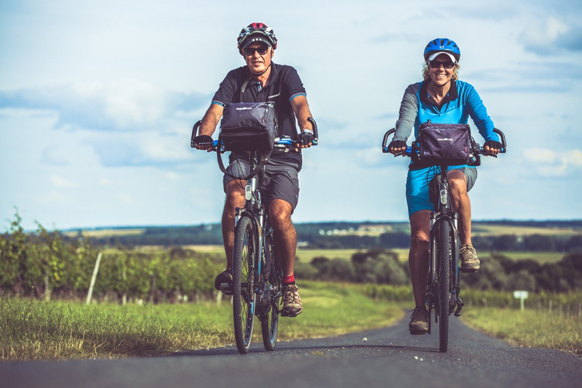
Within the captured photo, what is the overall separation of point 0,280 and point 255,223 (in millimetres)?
26618

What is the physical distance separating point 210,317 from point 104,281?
2711cm

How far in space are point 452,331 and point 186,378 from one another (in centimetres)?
3102

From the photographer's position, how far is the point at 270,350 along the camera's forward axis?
6503mm

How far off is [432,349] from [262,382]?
3.33 m

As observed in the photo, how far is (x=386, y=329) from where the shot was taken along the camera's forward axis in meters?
32.4

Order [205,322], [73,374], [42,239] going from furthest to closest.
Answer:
[42,239] → [205,322] → [73,374]

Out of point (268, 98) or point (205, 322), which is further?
point (205, 322)

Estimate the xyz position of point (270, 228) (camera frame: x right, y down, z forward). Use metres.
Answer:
(-0.19, 0.31, 6.61)

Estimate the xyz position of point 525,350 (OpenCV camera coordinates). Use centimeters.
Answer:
(243, 162, 761)

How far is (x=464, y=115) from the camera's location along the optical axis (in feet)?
23.2

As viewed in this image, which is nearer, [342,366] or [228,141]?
[342,366]

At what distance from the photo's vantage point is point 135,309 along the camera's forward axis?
1253 centimetres

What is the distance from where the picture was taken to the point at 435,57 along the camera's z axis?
683cm

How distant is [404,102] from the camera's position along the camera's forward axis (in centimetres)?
701

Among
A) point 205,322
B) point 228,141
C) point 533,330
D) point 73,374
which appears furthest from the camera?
point 533,330

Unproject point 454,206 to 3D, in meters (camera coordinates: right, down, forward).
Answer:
(1.48, 0.11, 6.64)

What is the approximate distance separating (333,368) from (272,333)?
2962 mm

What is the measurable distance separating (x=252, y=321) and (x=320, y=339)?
24.0ft

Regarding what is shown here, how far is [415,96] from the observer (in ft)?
23.2

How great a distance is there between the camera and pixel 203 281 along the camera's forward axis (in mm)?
48929

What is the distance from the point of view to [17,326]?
20.1ft

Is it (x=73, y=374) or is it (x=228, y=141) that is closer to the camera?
(x=73, y=374)
